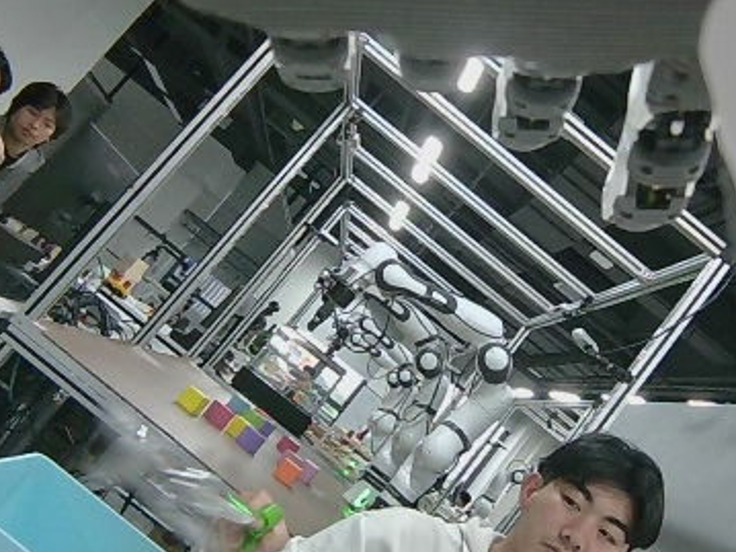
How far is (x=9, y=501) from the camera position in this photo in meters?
0.846

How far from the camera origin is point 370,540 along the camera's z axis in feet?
4.575

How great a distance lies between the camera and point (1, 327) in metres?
2.230

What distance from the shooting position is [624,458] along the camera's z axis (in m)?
1.287

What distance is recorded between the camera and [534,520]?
1318 mm

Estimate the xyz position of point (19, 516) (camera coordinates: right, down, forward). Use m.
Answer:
(-0.301, 0.208, 0.849)

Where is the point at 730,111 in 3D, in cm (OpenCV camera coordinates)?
(3.1, -1.4, 7.9)

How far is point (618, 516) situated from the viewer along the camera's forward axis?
126.2cm

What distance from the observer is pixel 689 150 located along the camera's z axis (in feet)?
0.591

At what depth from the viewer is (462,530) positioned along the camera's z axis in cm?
145.9

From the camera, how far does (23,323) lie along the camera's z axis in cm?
219.7

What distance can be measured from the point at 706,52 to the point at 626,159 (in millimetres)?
113

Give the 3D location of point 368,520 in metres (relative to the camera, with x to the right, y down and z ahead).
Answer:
(0.001, 0.370, 1.438)
